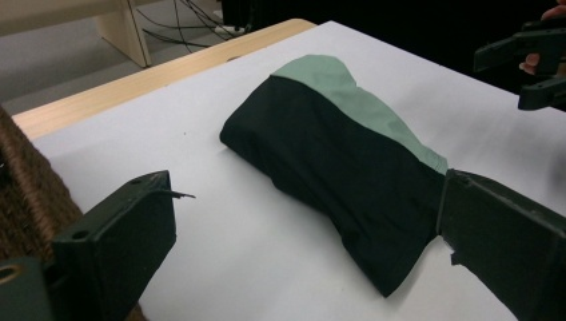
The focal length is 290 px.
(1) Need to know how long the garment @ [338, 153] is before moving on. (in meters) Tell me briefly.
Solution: The length of the garment @ [338, 153] is about 0.238 meters.
